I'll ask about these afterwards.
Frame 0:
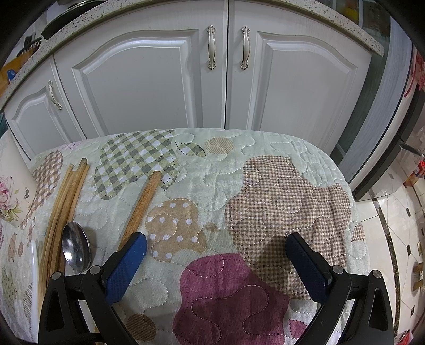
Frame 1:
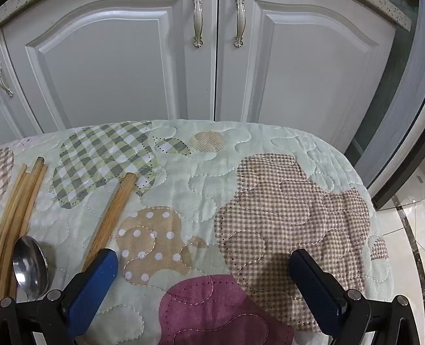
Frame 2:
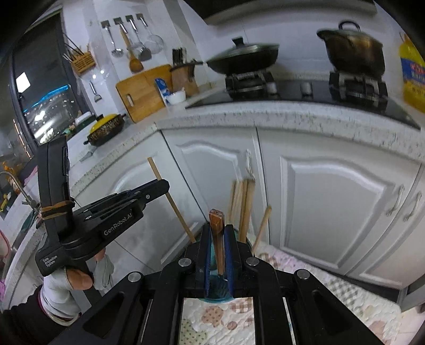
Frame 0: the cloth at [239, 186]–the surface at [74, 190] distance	0.167 m
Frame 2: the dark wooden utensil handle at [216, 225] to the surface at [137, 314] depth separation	0.074 m
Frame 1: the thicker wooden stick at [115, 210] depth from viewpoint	0.118 m
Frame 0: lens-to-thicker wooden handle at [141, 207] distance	0.119 m
